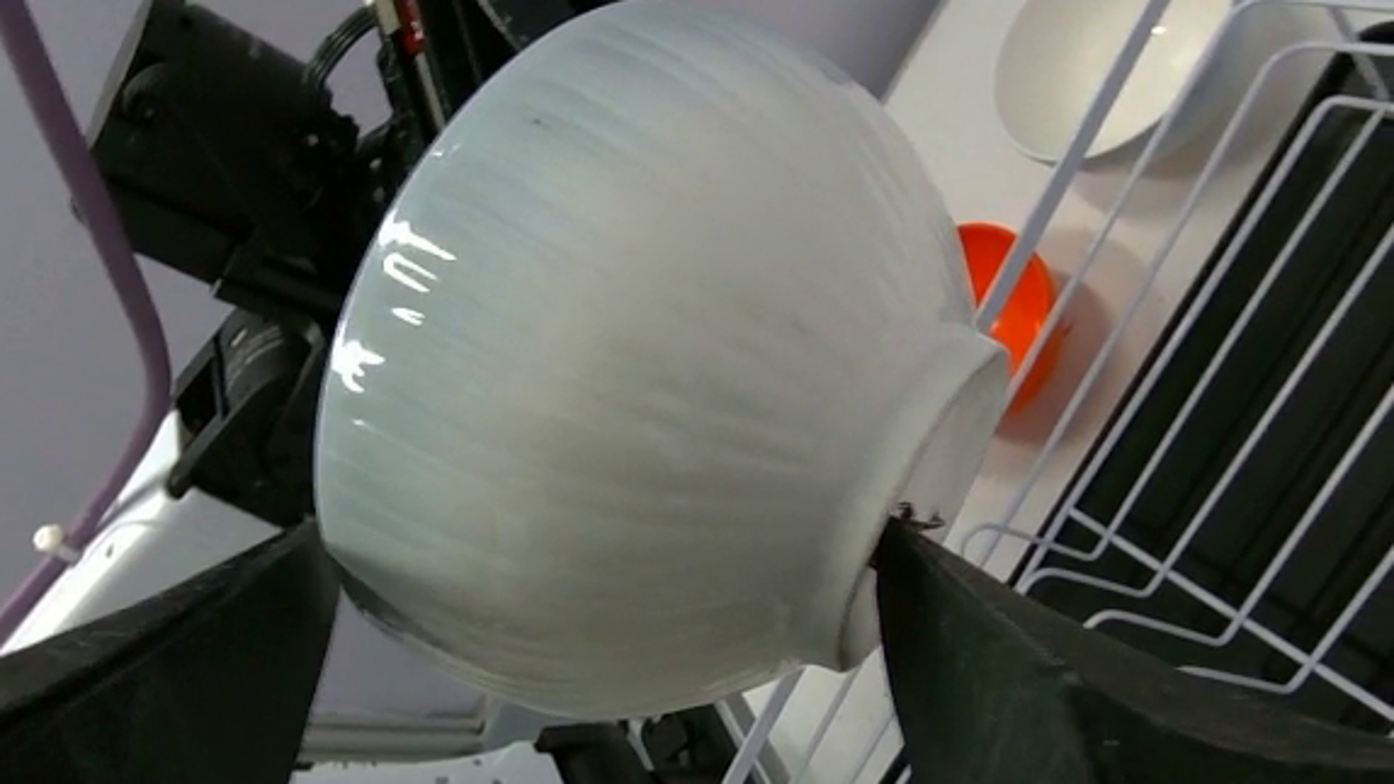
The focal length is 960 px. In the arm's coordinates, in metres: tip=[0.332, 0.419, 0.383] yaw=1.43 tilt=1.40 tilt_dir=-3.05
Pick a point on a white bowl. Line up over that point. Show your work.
White bowl: pixel (656, 350)
Where the gripper would land: (1377, 703)
Gap right in the picture ≈ 0.042 m (as if seen from straight overhead; perspective puts the point's pixel left of the landing spot)
Gap up in the picture ≈ 0.011 m
Picture right, in the arm's axes = (cos(yaw), sin(yaw)) = (cos(1.43), sin(1.43)) = (0.140, 0.990)
Picture up, in the arm's axes = (-sin(yaw), cos(yaw)) = (-0.990, 0.140)
Move = gap right × picture right + gap up × picture up = 0.042 × (0.140, 0.990) + 0.011 × (-0.990, 0.140) = (-0.005, 0.043) m
Target = tip + move = (0.332, 0.419) + (-0.005, 0.043) = (0.327, 0.462) m
Length of the move = √((-0.005)² + 0.043²) = 0.043 m
Lined up to begin with (within 0.02 m)? 0.043 ≥ 0.02, so no
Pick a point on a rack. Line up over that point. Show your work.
Rack: pixel (1191, 506)
Where the gripper would land: (1377, 703)
Gap right in the picture ≈ -0.044 m
Gap up in the picture ≈ 0.082 m
Picture right, in the arm's axes = (cos(yaw), sin(yaw)) = (cos(1.43), sin(1.43)) = (0.140, 0.990)
Picture up, in the arm's axes = (-sin(yaw), cos(yaw)) = (-0.990, 0.140)
Move = gap right × picture right + gap up × picture up = -0.044 × (0.140, 0.990) + 0.082 × (-0.990, 0.140) = (-0.087, -0.032) m
Target = tip + move = (0.332, 0.419) + (-0.087, -0.032) = (0.245, 0.387) m
Length of the move = √((-0.087)² + (-0.032)²) = 0.093 m
Lined up to begin with (within 0.02 m)? 0.093 ≥ 0.02, so no
